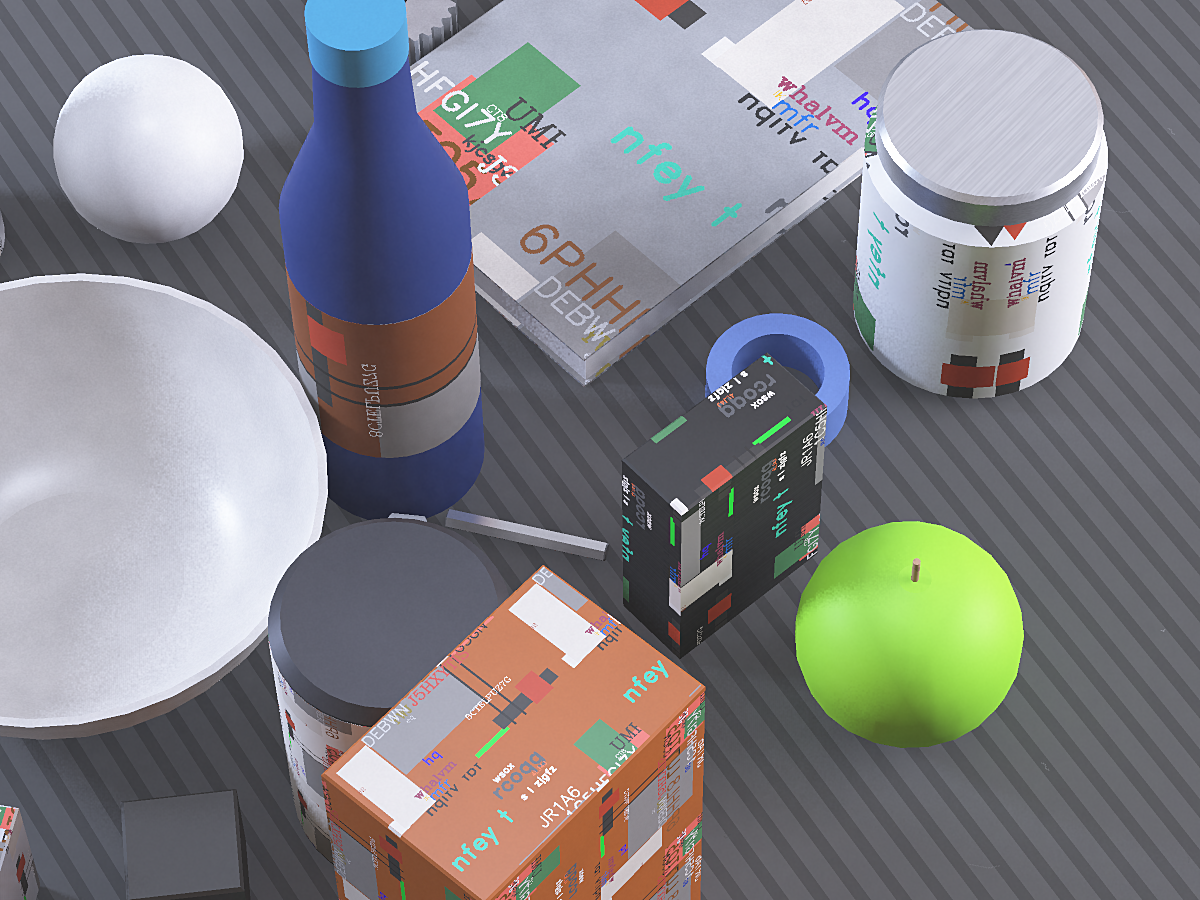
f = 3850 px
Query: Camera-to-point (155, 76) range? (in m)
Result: approximately 1.34 m
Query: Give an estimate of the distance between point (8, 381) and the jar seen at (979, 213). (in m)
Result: approximately 0.33 m
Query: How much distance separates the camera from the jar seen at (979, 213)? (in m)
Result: approximately 1.25 m
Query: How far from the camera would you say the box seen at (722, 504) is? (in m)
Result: approximately 1.22 m
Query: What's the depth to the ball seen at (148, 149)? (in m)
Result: approximately 1.33 m
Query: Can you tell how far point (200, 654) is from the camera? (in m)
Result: approximately 1.27 m
